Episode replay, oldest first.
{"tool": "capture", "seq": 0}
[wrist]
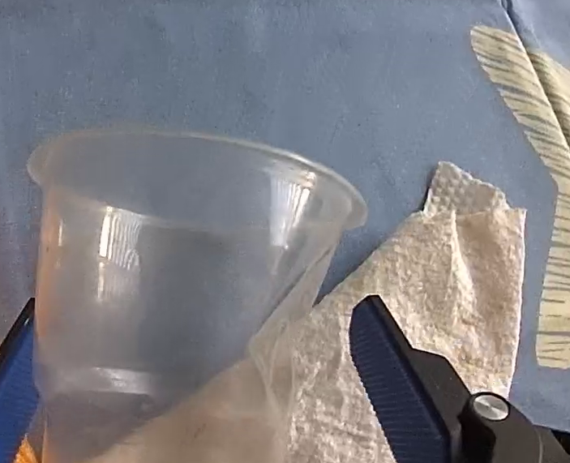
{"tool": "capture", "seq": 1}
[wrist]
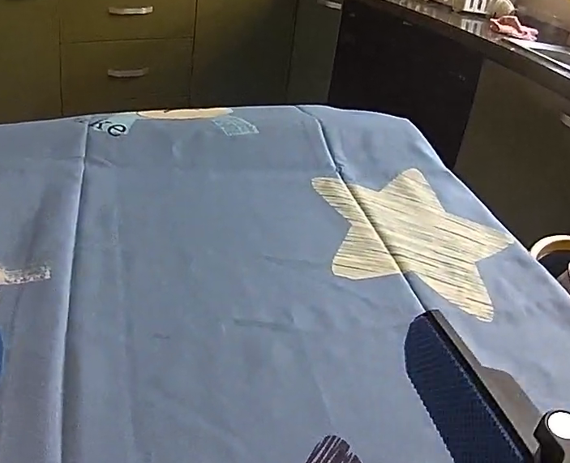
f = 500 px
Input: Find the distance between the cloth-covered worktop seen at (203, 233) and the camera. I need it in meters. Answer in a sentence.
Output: That's 0.414 meters.
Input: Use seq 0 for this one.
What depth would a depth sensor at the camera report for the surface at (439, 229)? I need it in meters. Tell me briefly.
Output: 0.155 meters, roughly.
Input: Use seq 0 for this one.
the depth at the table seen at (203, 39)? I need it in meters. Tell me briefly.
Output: Around 0.162 meters.
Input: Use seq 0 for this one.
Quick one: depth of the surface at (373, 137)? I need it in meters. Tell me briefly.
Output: About 0.173 meters.
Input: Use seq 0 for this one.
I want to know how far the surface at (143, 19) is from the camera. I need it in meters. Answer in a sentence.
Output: The depth is 0.157 meters.
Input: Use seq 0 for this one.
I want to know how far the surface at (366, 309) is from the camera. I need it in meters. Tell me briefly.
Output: About 0.109 meters from the camera.
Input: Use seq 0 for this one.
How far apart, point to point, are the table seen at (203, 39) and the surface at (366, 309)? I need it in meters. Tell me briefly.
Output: Roughly 0.109 meters in a straight line.
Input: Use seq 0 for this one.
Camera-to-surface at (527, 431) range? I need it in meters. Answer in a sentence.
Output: Its depth is about 0.073 meters.
